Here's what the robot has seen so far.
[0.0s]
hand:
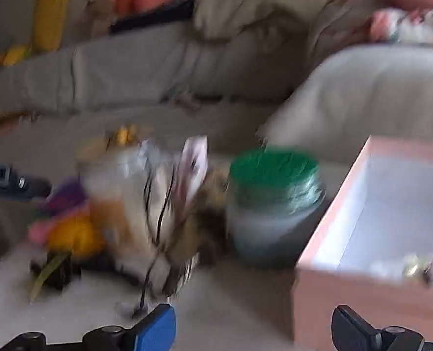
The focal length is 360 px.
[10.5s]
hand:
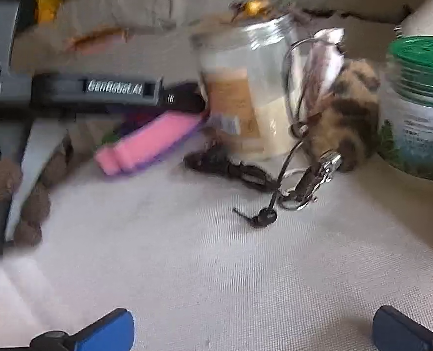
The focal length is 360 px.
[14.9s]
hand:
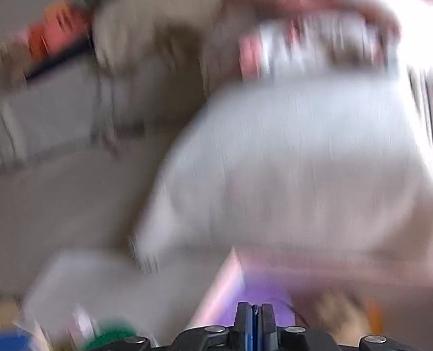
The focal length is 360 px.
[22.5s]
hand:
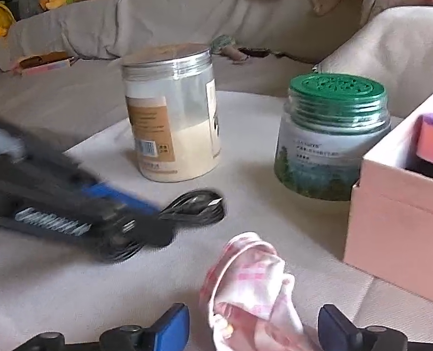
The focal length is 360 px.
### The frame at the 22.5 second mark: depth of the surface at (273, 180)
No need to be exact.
About 0.29 m from the camera.

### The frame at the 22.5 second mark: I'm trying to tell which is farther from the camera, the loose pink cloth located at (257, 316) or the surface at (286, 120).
The surface at (286, 120), it's more distant.

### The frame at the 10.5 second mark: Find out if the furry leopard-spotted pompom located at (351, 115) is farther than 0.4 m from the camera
No.

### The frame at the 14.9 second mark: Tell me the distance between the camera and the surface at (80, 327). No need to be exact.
Approximately 0.33 m.

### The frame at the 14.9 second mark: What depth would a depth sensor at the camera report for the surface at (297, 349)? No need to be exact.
Close to 0.09 m.

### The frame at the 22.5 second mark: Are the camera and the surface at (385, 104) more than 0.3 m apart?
No.

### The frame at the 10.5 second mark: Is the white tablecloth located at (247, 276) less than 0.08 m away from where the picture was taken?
No.

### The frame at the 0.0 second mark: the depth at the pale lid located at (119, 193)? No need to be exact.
The depth is 0.29 m.

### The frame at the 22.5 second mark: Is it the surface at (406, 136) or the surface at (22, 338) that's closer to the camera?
It's the surface at (22, 338).

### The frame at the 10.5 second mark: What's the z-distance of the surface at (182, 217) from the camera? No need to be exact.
That's 0.25 m.

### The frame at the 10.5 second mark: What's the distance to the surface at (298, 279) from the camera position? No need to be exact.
It's roughly 0.18 m from the lens.

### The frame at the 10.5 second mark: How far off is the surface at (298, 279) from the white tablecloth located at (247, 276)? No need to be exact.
Around 0.03 m.

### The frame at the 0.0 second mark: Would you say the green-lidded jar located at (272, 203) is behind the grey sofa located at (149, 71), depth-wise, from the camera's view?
No.

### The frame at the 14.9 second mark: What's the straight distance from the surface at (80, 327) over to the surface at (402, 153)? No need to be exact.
Around 0.34 m, point to point.

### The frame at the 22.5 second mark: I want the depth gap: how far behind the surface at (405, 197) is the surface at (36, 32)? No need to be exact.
Approximately 1.56 m.

